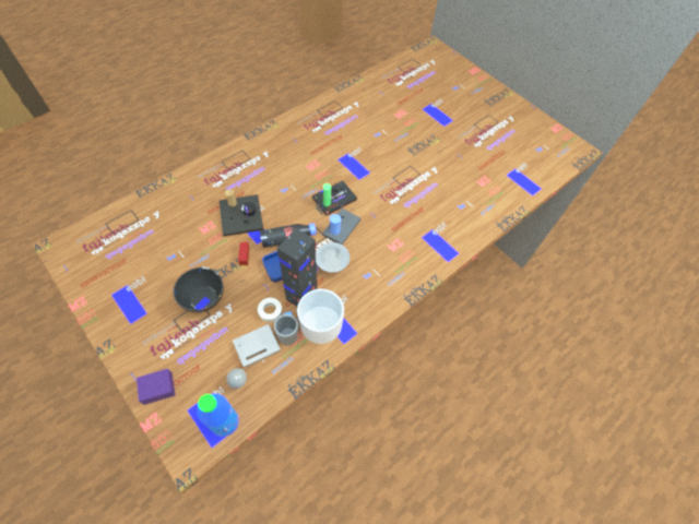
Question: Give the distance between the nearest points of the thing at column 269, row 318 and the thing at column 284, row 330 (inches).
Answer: 1.0

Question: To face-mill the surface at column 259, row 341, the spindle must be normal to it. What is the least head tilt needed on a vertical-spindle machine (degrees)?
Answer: 0

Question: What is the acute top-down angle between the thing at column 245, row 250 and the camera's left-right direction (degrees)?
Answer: 87

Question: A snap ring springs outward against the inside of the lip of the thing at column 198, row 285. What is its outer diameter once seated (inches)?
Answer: 4.2

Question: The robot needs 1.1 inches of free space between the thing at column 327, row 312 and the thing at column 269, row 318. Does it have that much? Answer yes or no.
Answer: yes

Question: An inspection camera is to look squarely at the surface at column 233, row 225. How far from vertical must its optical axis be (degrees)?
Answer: 0

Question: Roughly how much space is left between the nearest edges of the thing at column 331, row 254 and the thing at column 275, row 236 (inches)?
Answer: 1.8

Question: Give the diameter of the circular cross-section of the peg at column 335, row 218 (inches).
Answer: 1.1

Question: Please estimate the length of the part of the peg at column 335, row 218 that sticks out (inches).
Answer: 2.1

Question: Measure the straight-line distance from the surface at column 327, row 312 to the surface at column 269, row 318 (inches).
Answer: 5.4

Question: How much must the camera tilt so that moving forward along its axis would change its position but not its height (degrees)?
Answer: 59

